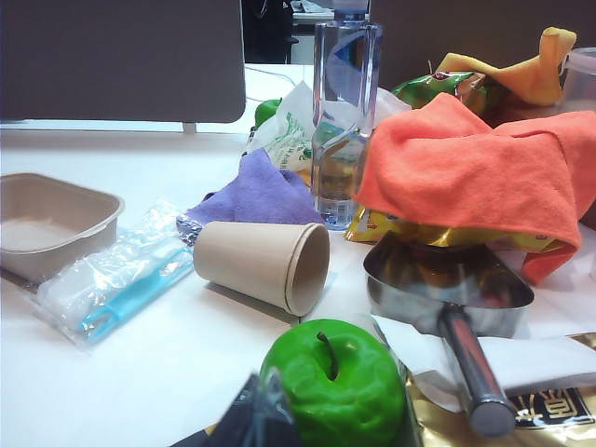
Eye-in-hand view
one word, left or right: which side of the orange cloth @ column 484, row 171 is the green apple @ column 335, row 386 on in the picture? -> Left.
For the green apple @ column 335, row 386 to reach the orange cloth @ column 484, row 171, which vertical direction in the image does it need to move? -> Up.
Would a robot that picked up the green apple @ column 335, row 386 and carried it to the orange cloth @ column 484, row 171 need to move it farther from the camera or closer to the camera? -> Farther.
